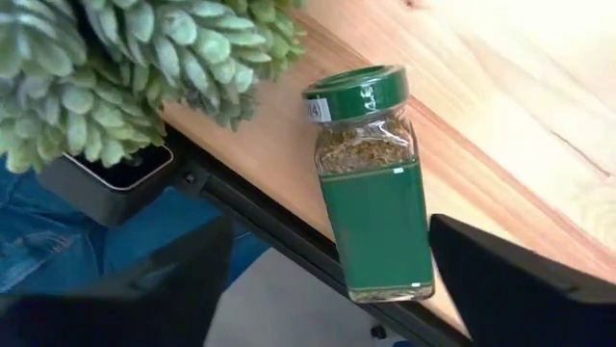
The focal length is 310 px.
Are the robot's fingers to the right of the green-lidded jar?
Answer: Nope.
To head to the green-lidded jar, should the lid move down or up in the image?
Answer: Down.
Looking at this image, if the gripper moves 1 cm forward, will the fingertips travel beyond the green-lidded jar?
Answer: Nope.
